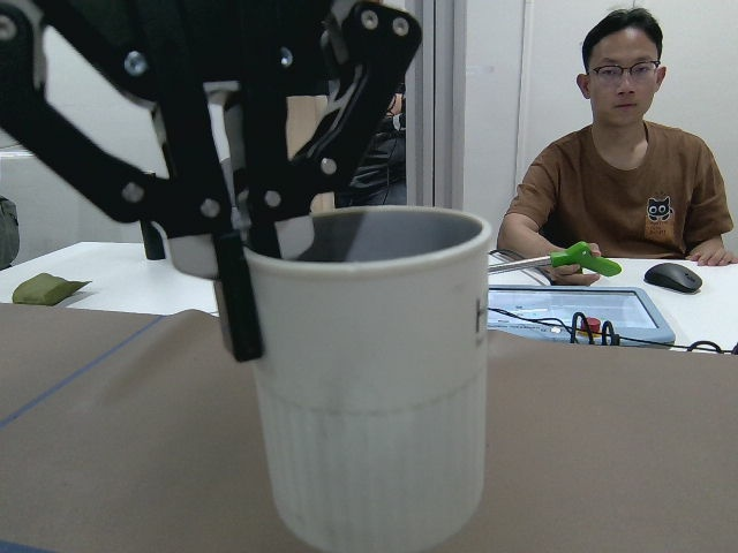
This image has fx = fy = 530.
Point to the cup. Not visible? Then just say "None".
(369, 381)
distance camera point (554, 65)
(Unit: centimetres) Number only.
226
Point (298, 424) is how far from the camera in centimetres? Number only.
17
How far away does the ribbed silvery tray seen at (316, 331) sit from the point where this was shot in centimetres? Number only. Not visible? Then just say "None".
None
